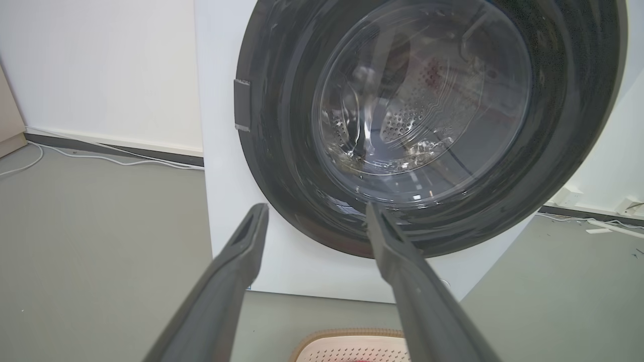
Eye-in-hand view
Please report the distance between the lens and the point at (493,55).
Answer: It's roughly 0.309 m from the lens.
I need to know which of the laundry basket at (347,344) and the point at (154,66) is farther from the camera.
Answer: That's the point at (154,66).
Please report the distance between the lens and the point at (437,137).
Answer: That's 0.389 m.
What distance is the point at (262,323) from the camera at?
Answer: It's roughly 0.497 m from the lens.
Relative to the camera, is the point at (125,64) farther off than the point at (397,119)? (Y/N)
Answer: Y
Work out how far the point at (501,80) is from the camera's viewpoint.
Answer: The point at (501,80) sits about 0.328 m away.
